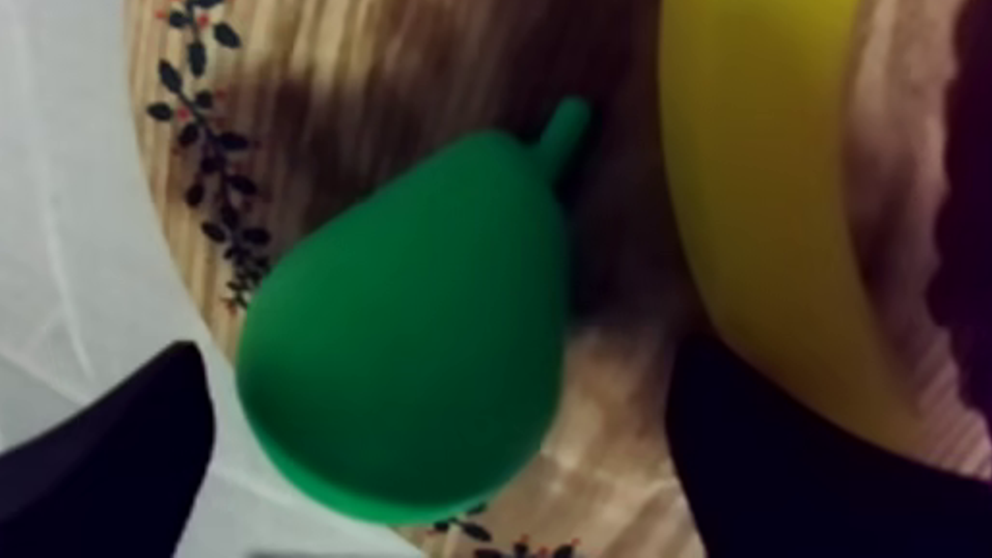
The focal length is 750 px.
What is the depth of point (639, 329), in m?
0.17
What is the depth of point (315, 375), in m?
0.13
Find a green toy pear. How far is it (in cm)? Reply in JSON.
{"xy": [400, 360], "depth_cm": 12.5}
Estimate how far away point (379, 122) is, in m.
0.17
